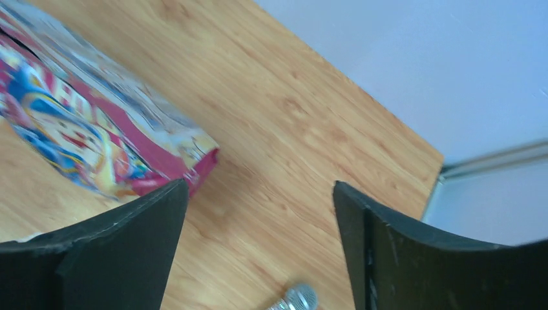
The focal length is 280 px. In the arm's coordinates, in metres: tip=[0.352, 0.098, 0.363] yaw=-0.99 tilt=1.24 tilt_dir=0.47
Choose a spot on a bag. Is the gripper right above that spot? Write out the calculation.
Bag: pixel (84, 141)
Where the gripper would land: (209, 231)
Gap right in the picture ≈ -0.132 m
Gap up in the picture ≈ 0.059 m
Picture right, in the arm's axes = (cos(yaw), sin(yaw)) = (cos(-0.99), sin(-0.99)) = (0.549, -0.836)
Picture up, in the arm's axes = (-sin(yaw), cos(yaw)) = (0.836, 0.549)
Move = gap right × picture right + gap up × picture up = -0.132 × (0.549, -0.836) + 0.059 × (0.836, 0.549) = (-0.023, 0.143) m
New position = tip + move = (0.352, 0.098) + (-0.023, 0.143) = (0.329, 0.241) m
Length of the move = √((-0.023)² + 0.143²) = 0.145 m
Lined up (within 0.02 m)? 0.145 ≥ 0.02, so no
